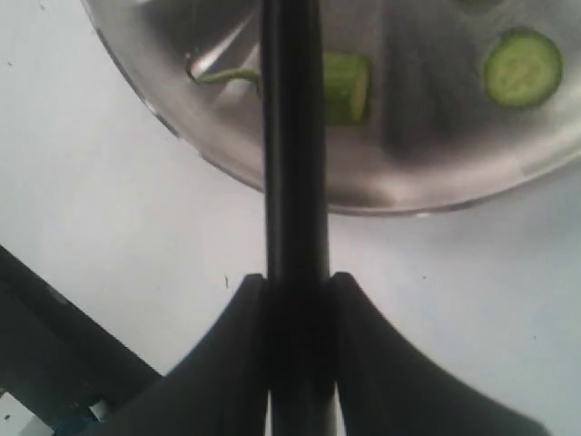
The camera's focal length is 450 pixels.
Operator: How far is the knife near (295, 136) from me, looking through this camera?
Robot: About 0.106 m from the camera.
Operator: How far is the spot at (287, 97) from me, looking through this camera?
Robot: About 0.106 m from the camera.
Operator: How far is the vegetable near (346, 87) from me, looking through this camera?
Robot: About 0.184 m from the camera.
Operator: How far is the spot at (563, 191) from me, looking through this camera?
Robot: About 0.186 m from the camera.
